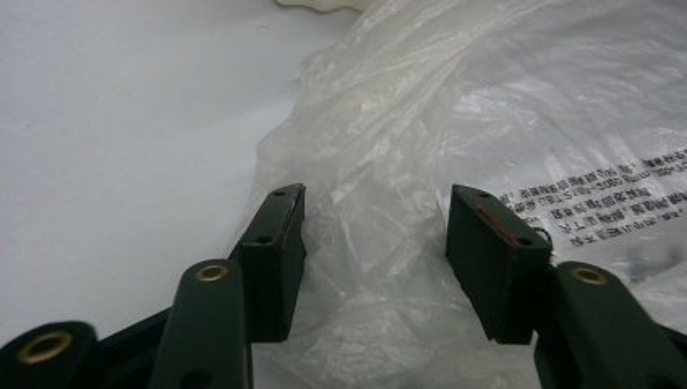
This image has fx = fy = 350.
how far between the bag near [422, 122] and the spot at [315, 136]
[inches]

1.6

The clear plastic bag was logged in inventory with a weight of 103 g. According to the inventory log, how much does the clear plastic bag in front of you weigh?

The clear plastic bag weighs 103 g.

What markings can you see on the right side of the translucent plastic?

It has several slanted lines of small black printed text.

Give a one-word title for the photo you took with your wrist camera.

Gripping

Work out how far the bag near [422, 122] is from the camera's viewpoint. [inches]

5.2

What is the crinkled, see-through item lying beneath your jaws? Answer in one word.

Bag

